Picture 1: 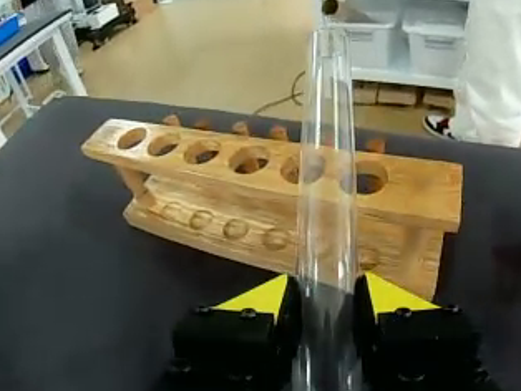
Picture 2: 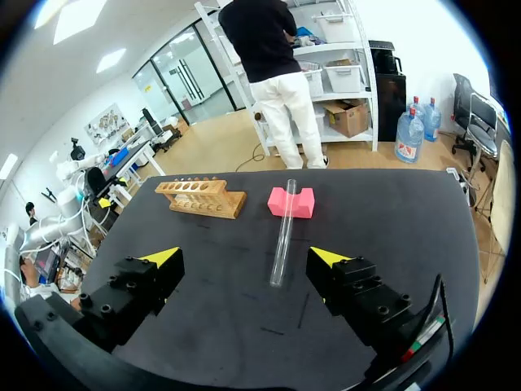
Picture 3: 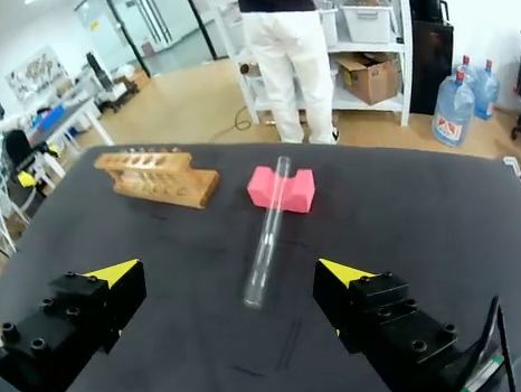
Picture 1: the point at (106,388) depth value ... 19.5 cm
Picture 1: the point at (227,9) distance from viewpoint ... 289.4 cm
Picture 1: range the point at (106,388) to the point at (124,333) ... 4.3 cm
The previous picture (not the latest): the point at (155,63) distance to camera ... 295.4 cm
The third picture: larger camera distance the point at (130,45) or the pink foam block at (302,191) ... the point at (130,45)
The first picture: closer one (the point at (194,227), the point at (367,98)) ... the point at (194,227)
